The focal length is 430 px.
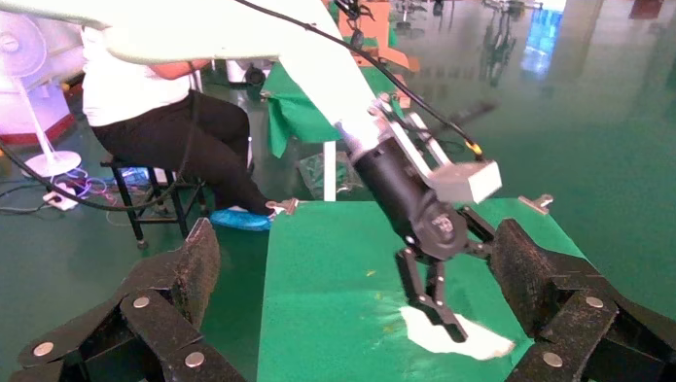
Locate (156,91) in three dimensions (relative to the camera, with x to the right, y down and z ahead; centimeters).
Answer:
(-47.3, -25.7, 109.1)

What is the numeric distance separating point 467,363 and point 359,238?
30.4 cm

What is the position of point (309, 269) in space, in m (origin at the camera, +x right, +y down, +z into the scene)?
(-0.050, 0.136, 0.730)

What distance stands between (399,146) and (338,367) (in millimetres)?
311

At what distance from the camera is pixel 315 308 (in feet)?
2.137

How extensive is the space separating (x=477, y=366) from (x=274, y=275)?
344 mm

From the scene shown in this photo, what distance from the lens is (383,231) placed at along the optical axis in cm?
82.0

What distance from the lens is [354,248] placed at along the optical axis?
0.779 meters

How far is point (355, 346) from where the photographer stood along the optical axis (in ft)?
1.945

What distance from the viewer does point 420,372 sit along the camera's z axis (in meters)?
0.557

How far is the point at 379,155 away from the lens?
1.483ft

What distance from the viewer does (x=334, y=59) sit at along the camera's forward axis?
466 millimetres

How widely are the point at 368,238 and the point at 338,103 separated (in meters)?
0.387

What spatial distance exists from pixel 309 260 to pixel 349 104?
1.187ft

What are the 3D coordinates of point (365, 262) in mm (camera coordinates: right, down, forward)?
(47, 127, 744)

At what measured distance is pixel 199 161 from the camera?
1.216 m

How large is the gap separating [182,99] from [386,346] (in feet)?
2.918

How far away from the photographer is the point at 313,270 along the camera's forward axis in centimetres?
72.7
